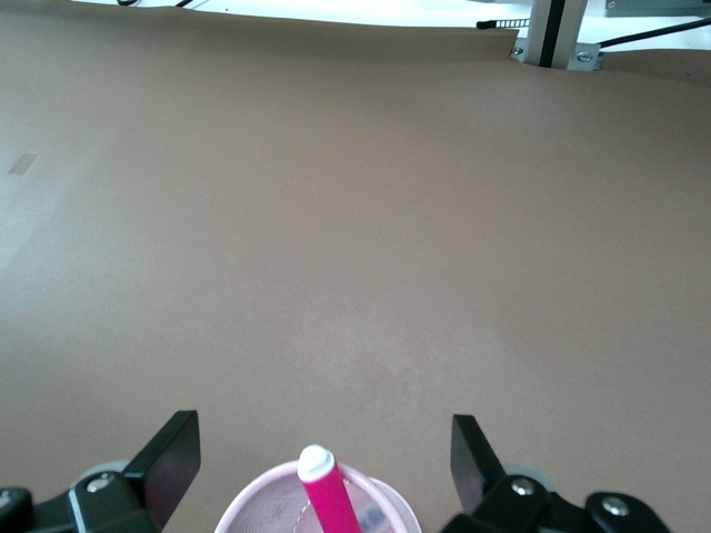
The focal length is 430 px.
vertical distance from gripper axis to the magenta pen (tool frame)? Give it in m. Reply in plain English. Looks like 0.023 m down.
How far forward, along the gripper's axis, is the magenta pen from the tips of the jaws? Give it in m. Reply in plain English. Around 0.006 m forward.
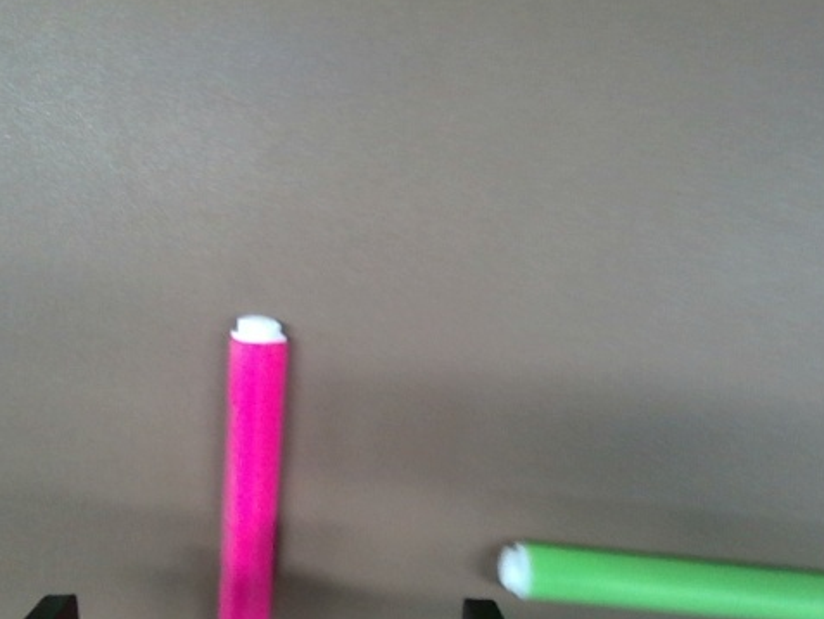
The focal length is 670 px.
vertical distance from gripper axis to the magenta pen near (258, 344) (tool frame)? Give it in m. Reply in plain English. Looks like 0.065 m up.
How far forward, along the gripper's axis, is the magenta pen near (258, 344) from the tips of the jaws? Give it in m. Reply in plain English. Around 0.034 m forward.
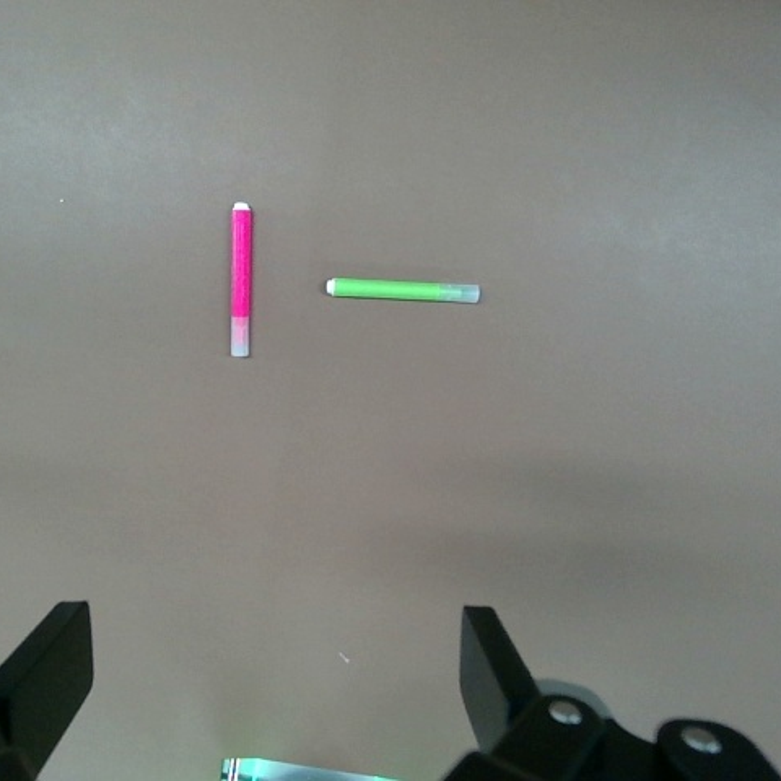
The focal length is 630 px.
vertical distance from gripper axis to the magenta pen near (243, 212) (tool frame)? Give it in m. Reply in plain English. Looks like 0.171 m up.
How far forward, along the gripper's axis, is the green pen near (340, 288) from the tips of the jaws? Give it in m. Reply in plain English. Around 0.403 m forward.
